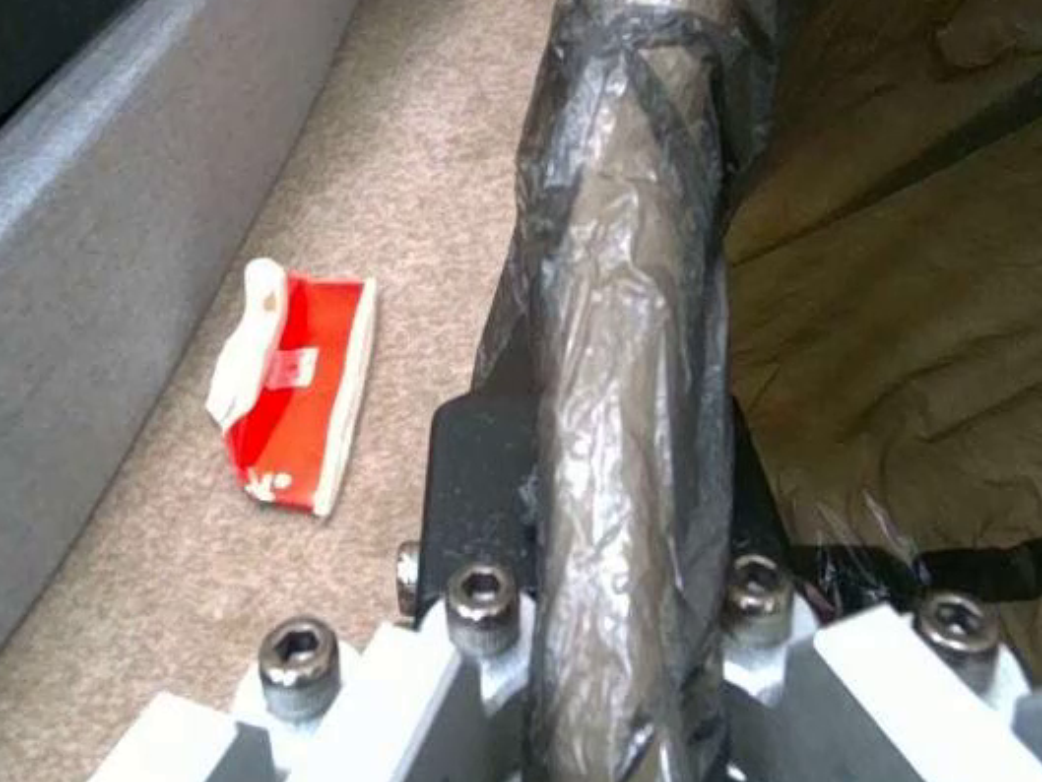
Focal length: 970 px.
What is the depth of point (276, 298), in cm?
65.2
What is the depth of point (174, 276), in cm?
65.0
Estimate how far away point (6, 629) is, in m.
0.55
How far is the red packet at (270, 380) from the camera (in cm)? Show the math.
True size ≈ 9.7 cm
Edge pixels: (214, 368), (358, 401)
Size in the image = √((358 − 214)² + (401 − 368)²) = 148 px
Distance from the camera = focal length × true size / size in the image = 970 × 9.7 / 148 = 63.6 cm
